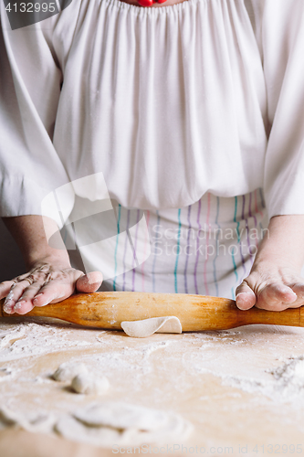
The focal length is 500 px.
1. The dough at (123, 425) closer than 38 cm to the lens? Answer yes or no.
no
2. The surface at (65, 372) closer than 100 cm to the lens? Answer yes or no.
yes
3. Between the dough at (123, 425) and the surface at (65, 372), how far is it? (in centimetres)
~14.8 cm
